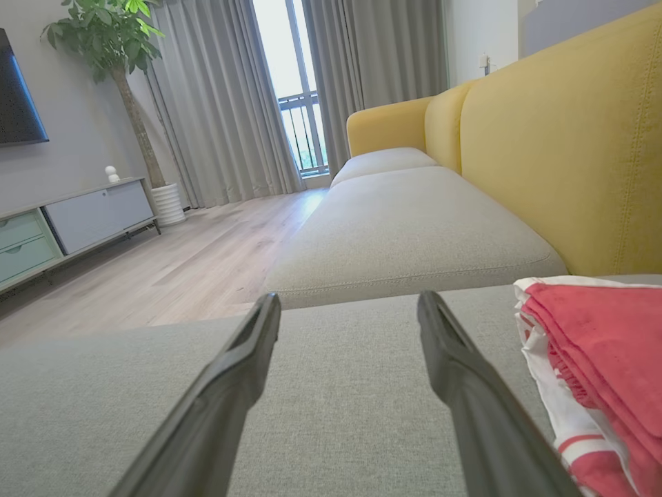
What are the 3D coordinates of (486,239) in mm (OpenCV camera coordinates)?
(276, -15, 595)

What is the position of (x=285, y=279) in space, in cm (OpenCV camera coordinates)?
(-8.5, 5.9, 63.4)

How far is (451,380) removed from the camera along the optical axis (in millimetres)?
77

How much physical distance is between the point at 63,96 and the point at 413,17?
9.759 ft

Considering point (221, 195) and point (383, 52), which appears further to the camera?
point (221, 195)

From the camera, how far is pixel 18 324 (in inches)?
64.03

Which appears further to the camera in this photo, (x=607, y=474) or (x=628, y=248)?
(x=628, y=248)

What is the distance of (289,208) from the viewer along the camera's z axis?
301.7cm

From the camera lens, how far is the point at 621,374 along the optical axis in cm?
16.2

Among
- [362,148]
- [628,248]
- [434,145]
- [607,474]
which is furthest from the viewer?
[362,148]

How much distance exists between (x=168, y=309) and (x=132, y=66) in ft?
8.083

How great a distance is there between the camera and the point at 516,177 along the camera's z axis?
812 mm

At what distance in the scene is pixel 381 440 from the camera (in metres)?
0.217

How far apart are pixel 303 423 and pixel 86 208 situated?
2658mm

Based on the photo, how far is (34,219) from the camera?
199.1 centimetres

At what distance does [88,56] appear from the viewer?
282.8cm

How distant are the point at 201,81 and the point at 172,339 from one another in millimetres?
3838

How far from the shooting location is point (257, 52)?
3471 millimetres

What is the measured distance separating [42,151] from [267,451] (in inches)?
121.03

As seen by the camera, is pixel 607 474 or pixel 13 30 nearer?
pixel 607 474

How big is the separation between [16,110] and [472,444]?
3.124 meters

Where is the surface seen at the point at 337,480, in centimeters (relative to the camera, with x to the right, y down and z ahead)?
(0.4, 14.1, 19.6)

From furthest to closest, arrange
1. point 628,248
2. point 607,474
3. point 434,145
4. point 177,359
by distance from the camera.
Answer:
point 434,145 > point 628,248 > point 177,359 > point 607,474
